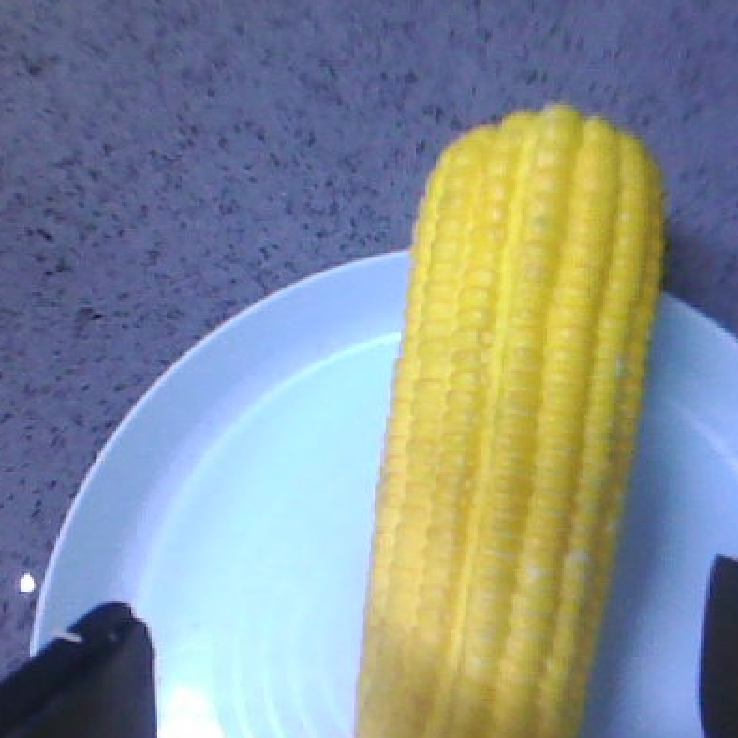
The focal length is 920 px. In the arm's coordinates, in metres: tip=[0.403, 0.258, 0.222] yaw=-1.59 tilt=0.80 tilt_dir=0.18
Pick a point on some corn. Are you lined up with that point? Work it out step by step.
Corn: pixel (540, 218)
Going straight down, the gripper lands at: (501, 710)
Error right in the picture ≈ 0.015 m
Error up in the picture ≈ 0.081 m
Picture right, in the arm's axes = (cos(yaw), sin(yaw)) = (cos(-1.59), sin(-1.59)) = (-0.019, -1.000)
Picture up, in the arm's axes = (-sin(yaw), cos(yaw)) = (1.000, -0.019)
Move = error right · picture right + error up · picture up = 0.015 · (-0.019, -1.000) + 0.081 · (1.000, -0.019) = (0.081, -0.017) m
Target = tip + move = (0.403, 0.258) + (0.081, -0.017) = (0.484, 0.241) m
Length of the move = √(0.081² + (-0.017)²) = 0.083 m
Lined up (within 0.02 m)? 0.083 ≥ 0.02, so no
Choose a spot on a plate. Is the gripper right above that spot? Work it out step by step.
Plate: pixel (220, 517)
Going straight down, the gripper lands at: (501, 710)
Error right in the picture ≈ -0.073 m
Error up in the picture ≈ 0.053 m
Picture right, in the arm's axes = (cos(yaw), sin(yaw)) = (cos(-1.59), sin(-1.59)) = (-0.019, -1.000)
Picture up, in the arm's axes = (-sin(yaw), cos(yaw)) = (1.000, -0.019)
Move = error right · picture right + error up · picture up = -0.073 · (-0.019, -1.000) + 0.053 · (1.000, -0.019) = (0.054, 0.072) m
Target = tip + move = (0.403, 0.258) + (0.054, 0.072) = (0.457, 0.330) m
Length of the move = √(0.054² + 0.072²) = 0.090 m
Lined up (within 0.02 m)? 0.090 ≥ 0.02, so no
